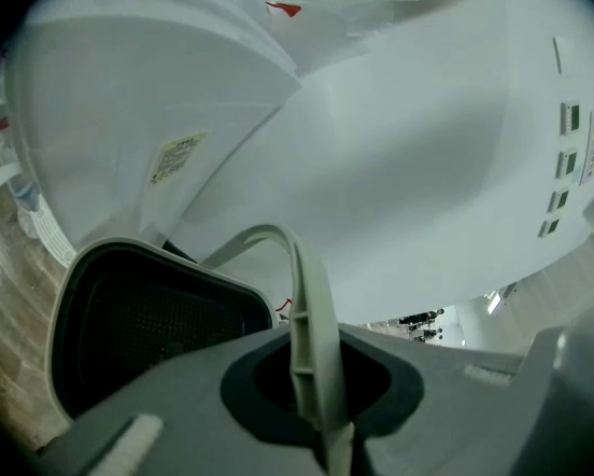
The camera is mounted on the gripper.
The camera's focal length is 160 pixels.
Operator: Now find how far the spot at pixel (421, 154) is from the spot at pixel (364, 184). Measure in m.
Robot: 0.121m
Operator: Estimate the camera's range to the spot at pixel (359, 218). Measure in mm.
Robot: 346mm
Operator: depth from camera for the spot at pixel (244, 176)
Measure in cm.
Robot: 32.9cm
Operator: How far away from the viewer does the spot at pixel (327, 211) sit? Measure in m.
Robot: 0.353m
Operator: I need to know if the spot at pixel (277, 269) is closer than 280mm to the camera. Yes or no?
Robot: no
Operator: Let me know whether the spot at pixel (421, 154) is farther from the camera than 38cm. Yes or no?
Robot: no
